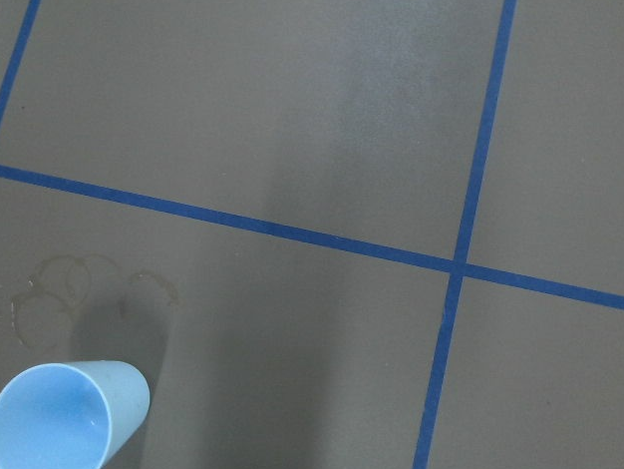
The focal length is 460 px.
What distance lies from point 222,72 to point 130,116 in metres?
0.09

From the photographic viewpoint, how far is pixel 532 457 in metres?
0.34

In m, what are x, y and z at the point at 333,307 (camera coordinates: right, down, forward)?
(0.017, 0.057, 0.355)

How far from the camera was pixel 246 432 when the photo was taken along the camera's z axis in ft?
1.14

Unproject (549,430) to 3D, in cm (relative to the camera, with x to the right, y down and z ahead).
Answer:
(17.5, 14.4, 33.7)

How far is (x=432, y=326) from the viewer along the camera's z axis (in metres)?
0.35

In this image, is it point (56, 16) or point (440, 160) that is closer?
point (440, 160)

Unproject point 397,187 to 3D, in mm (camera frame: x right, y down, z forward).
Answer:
(67, -37, 362)

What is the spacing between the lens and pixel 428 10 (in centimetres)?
37.7

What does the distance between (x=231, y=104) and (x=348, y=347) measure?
8.52 inches

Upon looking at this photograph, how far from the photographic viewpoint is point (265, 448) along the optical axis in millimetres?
347

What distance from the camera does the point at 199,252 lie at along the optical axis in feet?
1.20

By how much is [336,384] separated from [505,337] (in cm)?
13.2

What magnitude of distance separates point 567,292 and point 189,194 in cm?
30.3

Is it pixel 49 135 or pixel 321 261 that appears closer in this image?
pixel 321 261

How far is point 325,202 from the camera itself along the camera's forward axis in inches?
14.35

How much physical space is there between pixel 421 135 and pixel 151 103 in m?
0.22

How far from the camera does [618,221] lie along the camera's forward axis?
35.0 centimetres

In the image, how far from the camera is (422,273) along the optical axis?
35.4cm
